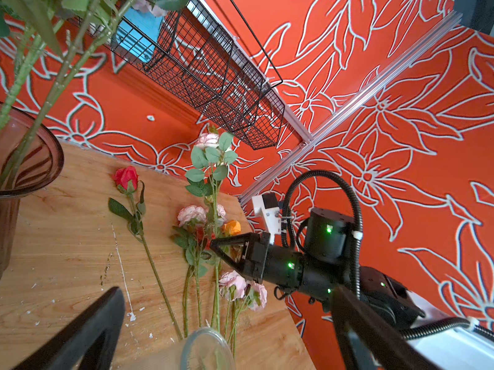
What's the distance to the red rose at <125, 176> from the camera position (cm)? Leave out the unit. 48.0
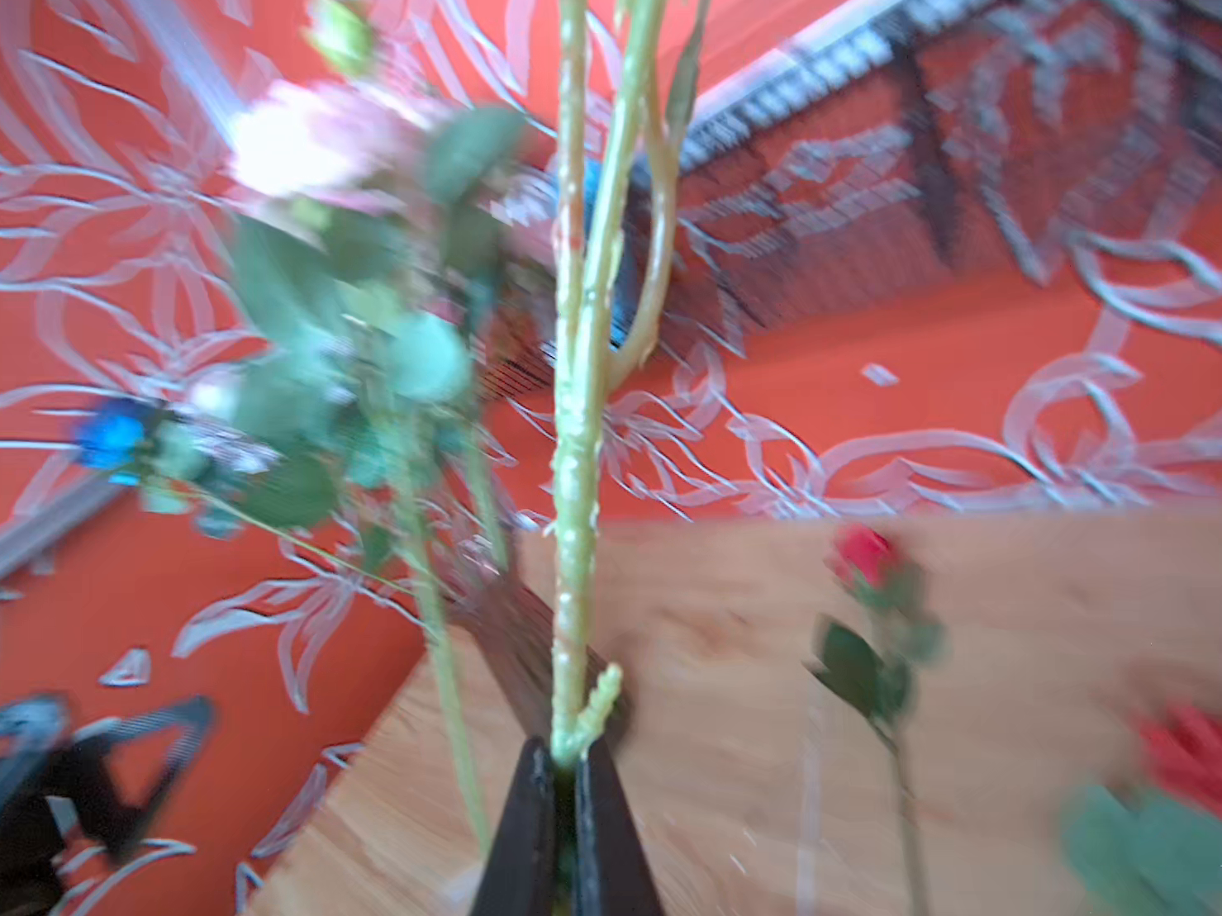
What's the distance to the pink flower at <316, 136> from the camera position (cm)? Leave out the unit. 20.7
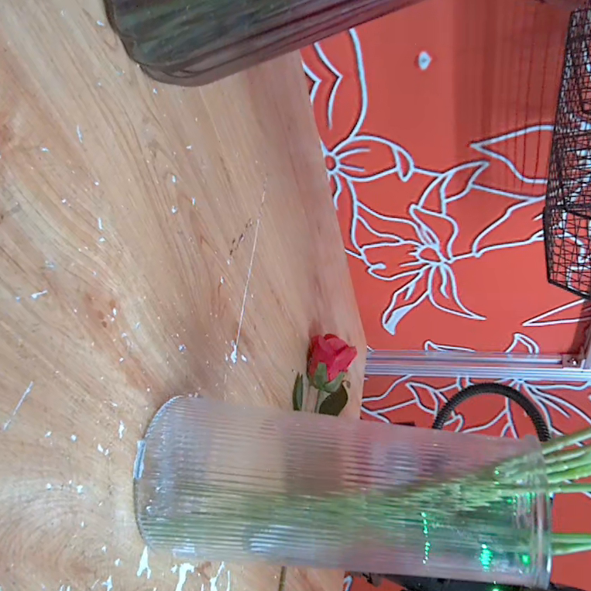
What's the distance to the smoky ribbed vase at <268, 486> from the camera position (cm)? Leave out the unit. 27.6
